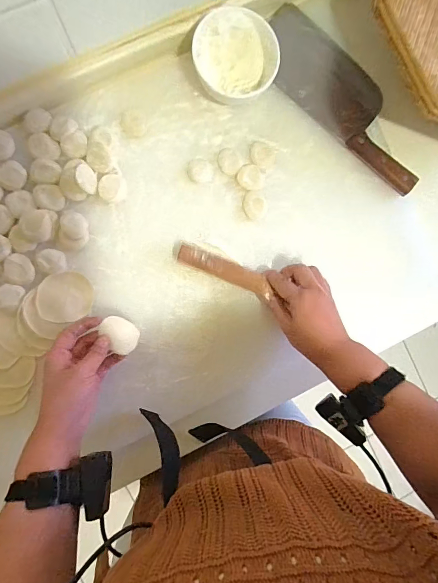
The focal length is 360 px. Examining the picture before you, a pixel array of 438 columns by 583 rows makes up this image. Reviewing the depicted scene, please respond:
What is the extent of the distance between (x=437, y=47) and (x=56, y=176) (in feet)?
1.753

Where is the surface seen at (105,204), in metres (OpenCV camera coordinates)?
(-0.161, -0.121, 0.534)

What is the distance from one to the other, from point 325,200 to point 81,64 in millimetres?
394

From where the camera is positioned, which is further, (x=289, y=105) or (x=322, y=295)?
(x=289, y=105)

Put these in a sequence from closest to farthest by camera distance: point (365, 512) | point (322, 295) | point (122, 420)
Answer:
point (365, 512) < point (322, 295) < point (122, 420)

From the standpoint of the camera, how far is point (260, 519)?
26.9 centimetres

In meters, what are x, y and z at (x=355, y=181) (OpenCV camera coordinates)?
(0.208, -0.165, 0.565)

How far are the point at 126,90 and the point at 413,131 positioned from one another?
433 millimetres

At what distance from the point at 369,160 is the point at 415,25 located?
160mm

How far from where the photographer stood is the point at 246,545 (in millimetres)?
244

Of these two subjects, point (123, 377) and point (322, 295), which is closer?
point (322, 295)

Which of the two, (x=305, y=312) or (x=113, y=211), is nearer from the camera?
(x=305, y=312)

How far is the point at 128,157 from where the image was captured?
1.768 feet

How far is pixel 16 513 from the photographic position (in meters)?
0.358

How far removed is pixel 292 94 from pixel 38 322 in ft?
1.622

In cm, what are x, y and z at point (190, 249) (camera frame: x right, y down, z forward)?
(-3.9, -5.7, 51.7)

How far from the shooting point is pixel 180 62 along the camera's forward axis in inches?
21.96

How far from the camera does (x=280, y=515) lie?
10.47 inches

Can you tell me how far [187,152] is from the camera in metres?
0.549

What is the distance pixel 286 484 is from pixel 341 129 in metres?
0.497

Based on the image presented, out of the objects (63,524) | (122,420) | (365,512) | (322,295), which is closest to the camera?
(365,512)

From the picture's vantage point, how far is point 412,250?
608mm

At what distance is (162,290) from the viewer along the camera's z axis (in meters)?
0.536
